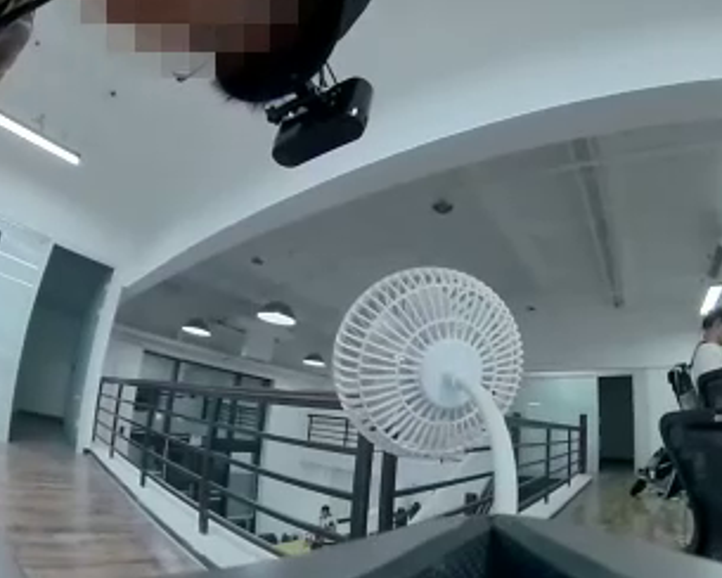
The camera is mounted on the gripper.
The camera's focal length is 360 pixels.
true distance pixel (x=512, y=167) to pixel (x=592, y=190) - 873mm
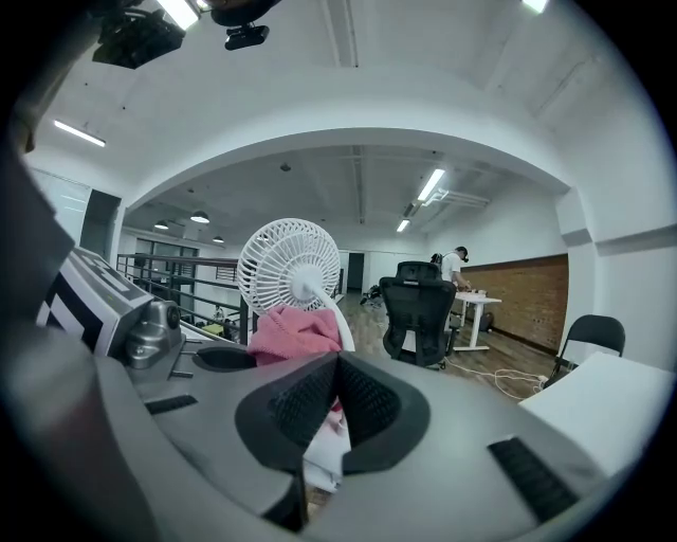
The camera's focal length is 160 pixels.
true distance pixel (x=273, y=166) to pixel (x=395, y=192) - 3083mm
